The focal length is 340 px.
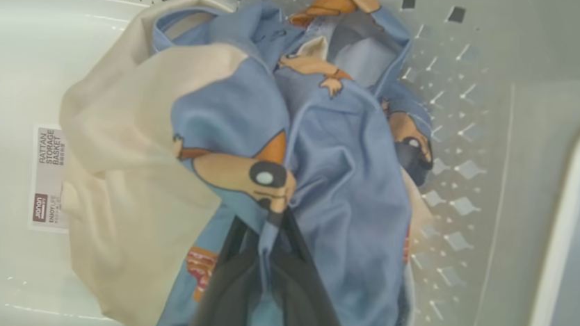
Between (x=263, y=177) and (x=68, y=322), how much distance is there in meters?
0.165

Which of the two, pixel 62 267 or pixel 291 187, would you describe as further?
pixel 62 267

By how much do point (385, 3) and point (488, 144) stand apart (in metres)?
0.062

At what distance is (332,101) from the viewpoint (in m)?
0.109

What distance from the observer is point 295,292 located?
7.1cm

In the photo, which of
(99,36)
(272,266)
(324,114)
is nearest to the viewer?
(272,266)

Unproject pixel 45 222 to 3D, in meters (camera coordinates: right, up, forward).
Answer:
(-0.129, -0.032, 0.169)

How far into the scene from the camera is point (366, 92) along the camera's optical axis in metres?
0.114

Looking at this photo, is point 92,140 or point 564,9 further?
point 92,140

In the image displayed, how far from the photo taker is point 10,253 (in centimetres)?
16.6

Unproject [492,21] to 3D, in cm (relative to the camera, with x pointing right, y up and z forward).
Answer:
(6.1, 4.3, 10.7)

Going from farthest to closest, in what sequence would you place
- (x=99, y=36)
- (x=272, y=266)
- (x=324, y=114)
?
1. (x=99, y=36)
2. (x=324, y=114)
3. (x=272, y=266)

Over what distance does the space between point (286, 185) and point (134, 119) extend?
6.2 cm

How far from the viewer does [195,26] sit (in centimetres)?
13.8

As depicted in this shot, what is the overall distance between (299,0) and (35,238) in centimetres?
17.9

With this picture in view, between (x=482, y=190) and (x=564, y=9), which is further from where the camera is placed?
(x=482, y=190)

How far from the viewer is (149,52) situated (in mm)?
136

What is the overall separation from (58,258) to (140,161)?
10.8cm

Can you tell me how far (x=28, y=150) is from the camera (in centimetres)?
16.4

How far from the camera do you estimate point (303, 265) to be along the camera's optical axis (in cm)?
7.8

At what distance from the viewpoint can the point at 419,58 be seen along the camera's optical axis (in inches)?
5.27

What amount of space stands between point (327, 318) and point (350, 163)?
54 mm

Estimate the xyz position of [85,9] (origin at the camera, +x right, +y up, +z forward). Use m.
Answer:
(-0.101, 0.077, 0.161)
